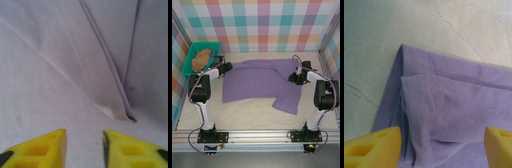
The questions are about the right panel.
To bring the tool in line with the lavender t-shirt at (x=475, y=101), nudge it right.
